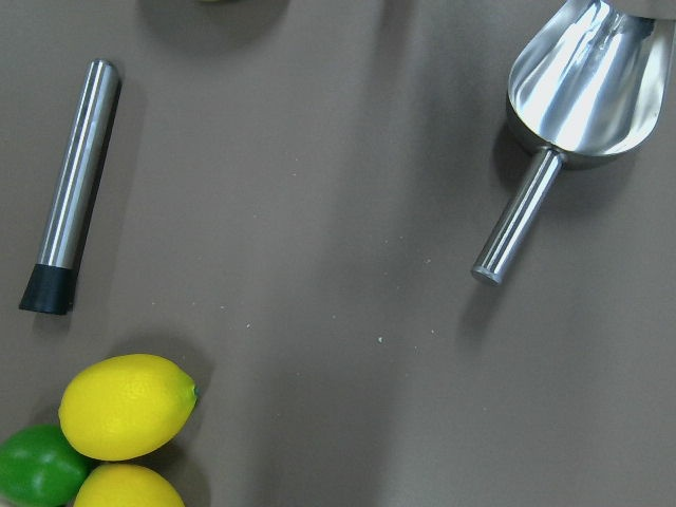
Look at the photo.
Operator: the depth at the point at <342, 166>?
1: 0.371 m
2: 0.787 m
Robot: 1
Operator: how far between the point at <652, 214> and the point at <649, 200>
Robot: 0.011 m
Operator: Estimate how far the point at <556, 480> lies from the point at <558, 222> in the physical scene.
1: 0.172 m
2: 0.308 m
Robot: 1
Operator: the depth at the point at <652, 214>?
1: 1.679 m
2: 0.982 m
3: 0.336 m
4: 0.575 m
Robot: 3
